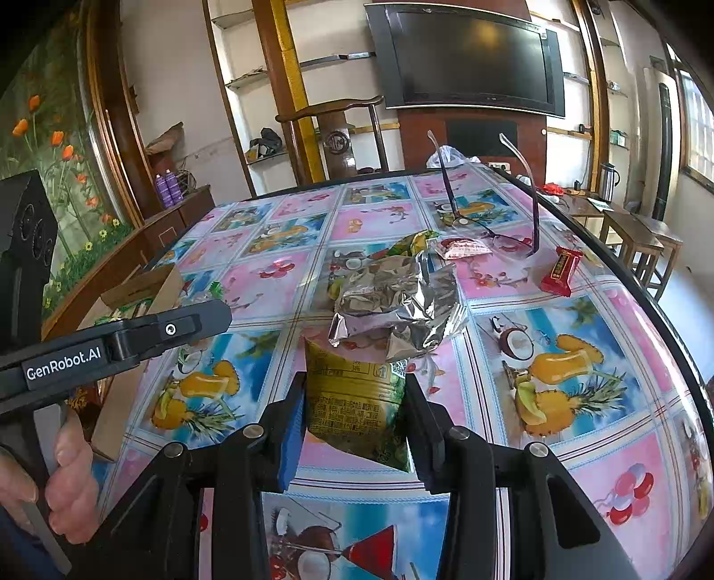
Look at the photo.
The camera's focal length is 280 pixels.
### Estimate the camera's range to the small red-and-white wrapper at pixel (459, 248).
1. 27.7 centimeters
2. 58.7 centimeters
1. 27.7 centimeters

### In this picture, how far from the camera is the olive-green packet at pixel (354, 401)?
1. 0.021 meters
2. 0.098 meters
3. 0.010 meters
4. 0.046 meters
2. 0.098 meters

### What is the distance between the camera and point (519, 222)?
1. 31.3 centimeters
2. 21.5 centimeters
1. 31.3 centimeters

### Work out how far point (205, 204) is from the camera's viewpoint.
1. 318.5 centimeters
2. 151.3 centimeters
2. 151.3 centimeters

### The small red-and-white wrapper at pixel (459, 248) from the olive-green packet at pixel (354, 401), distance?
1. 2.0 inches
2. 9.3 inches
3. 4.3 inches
2. 9.3 inches

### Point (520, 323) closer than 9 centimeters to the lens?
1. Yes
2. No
2. No

